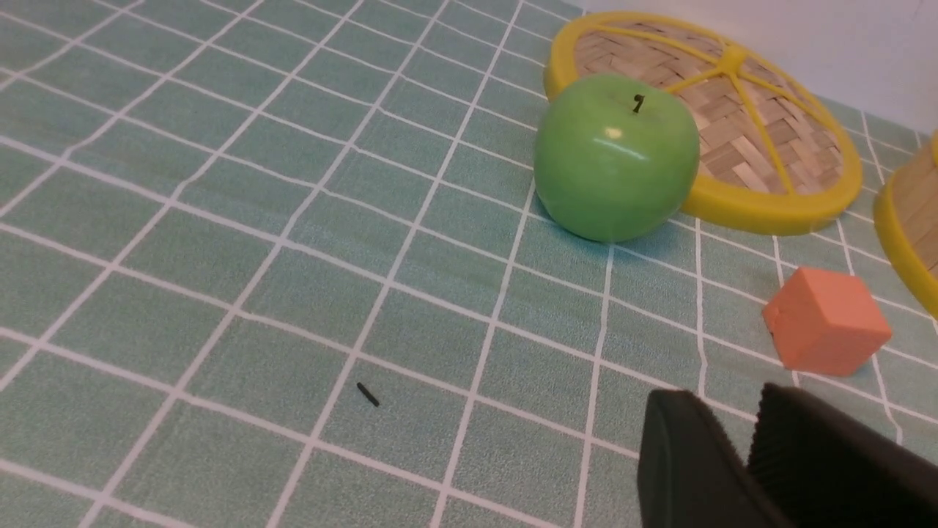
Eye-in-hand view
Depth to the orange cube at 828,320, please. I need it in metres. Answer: 0.29 metres
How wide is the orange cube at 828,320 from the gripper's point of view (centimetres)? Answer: 5 centimetres
